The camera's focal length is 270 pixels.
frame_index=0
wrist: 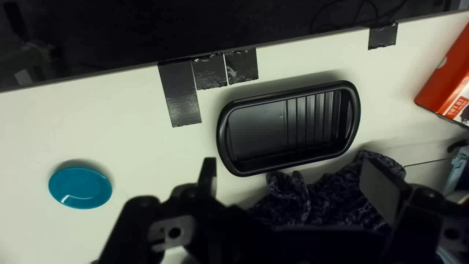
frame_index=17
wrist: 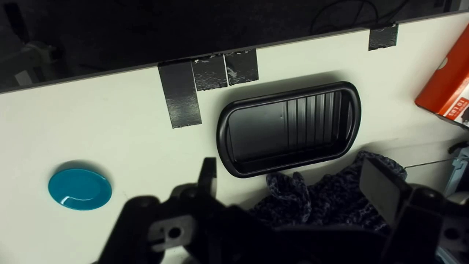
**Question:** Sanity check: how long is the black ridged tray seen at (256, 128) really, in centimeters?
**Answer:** 25.9

